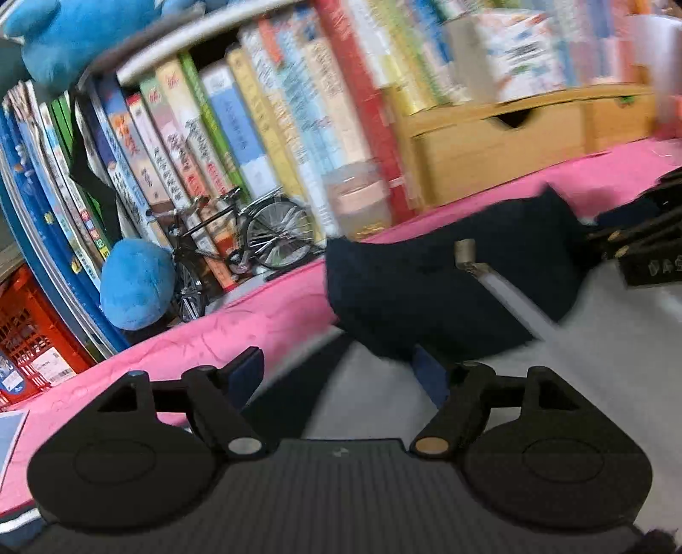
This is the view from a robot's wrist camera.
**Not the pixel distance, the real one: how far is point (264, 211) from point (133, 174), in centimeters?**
12.9

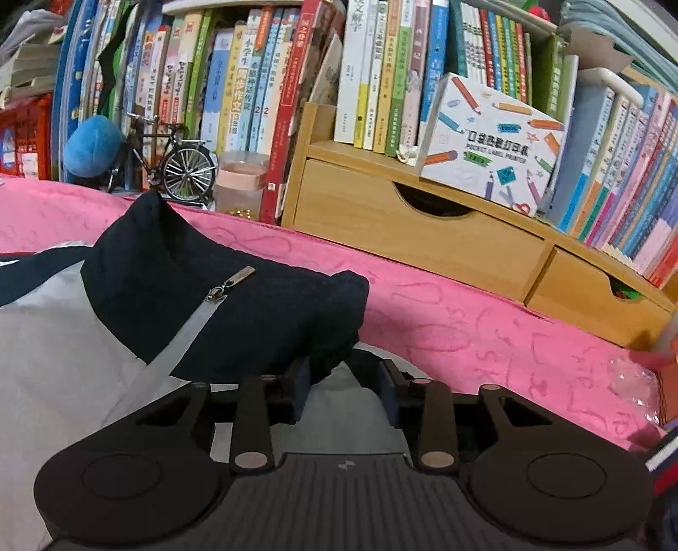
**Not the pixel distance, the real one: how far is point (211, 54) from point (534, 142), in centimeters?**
33.5

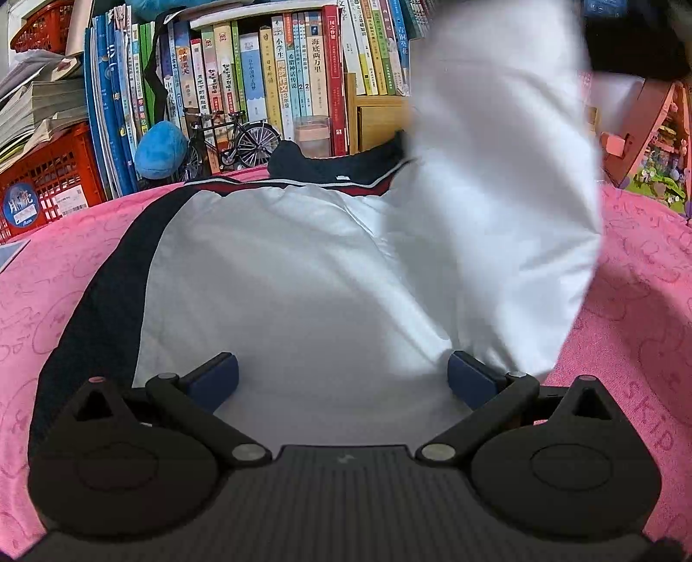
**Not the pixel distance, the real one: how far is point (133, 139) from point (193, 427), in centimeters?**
43.3

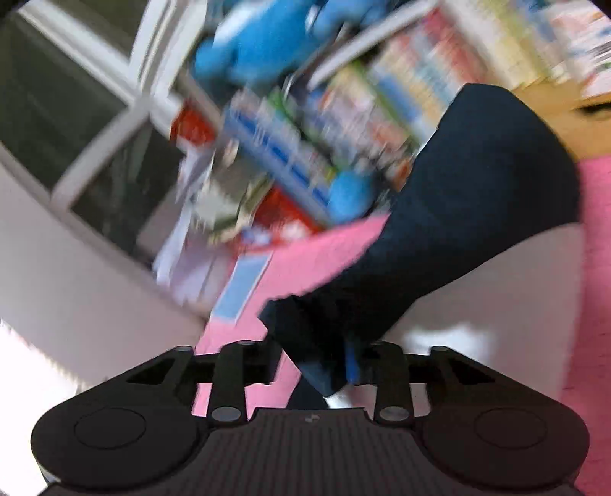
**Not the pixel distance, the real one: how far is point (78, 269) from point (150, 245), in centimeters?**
21.4

